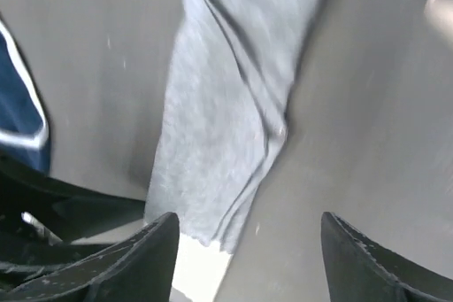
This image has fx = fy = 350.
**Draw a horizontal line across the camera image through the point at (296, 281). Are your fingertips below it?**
Nope.

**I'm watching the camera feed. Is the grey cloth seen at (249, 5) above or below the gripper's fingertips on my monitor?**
In the photo, the grey cloth seen at (249, 5) is above the gripper's fingertips.

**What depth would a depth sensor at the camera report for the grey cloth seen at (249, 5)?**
The grey cloth seen at (249, 5) sits about 8.6 in away.

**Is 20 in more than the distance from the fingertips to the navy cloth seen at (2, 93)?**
yep

